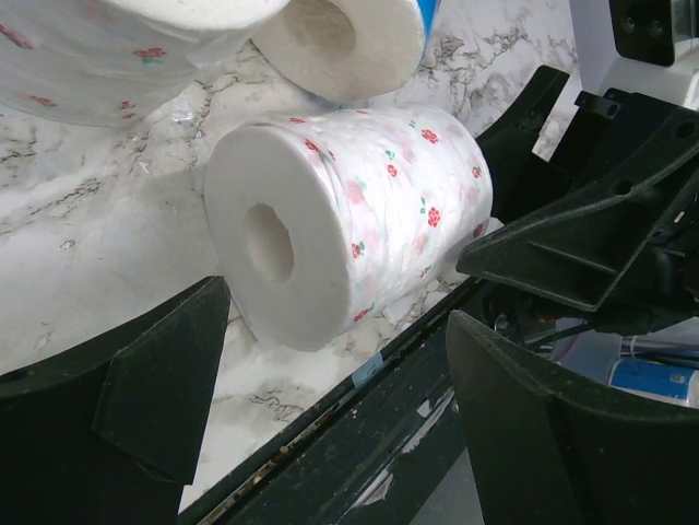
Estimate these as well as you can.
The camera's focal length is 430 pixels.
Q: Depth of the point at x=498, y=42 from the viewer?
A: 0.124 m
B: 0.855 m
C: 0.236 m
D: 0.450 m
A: D: 0.450 m
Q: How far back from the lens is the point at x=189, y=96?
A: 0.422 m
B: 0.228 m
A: B: 0.228 m
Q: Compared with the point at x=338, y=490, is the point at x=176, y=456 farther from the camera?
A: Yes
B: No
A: B: No
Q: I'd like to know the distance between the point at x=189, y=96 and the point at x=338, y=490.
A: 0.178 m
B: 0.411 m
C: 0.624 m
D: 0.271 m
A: D: 0.271 m
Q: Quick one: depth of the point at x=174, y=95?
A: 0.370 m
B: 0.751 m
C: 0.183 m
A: C: 0.183 m
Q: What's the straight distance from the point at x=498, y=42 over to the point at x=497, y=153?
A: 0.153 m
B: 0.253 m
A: B: 0.253 m
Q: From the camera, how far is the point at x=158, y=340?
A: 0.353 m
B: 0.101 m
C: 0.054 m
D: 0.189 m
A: B: 0.101 m
